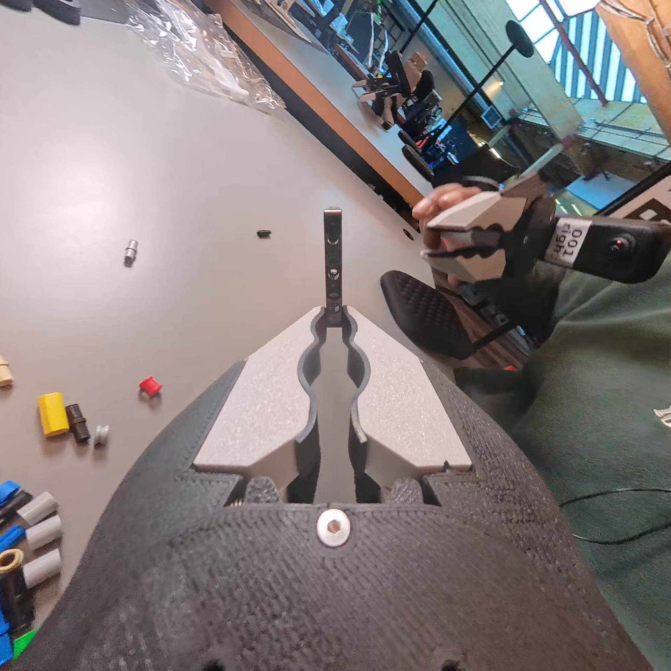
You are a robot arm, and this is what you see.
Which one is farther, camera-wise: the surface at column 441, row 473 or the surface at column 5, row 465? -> the surface at column 5, row 465
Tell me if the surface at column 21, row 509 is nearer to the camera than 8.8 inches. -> yes
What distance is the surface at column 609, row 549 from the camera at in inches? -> 7.6 inches
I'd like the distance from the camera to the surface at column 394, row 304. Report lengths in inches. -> 14.3 inches
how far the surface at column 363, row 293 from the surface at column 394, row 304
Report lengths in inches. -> 1.8 inches
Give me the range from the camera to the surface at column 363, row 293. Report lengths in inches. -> 13.6 inches
